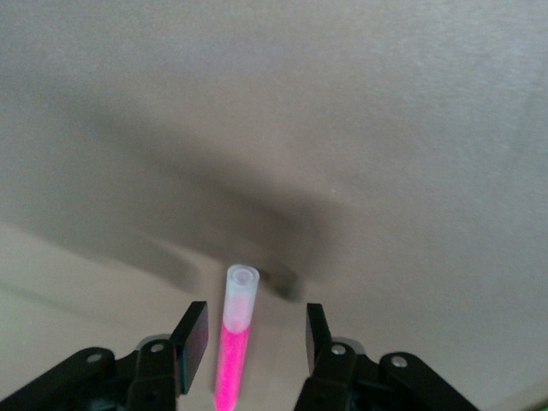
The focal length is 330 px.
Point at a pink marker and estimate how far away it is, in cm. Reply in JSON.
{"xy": [242, 278], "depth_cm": 16.4}
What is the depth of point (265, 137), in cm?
12.8
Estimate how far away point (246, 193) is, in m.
0.142
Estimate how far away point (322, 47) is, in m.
0.108
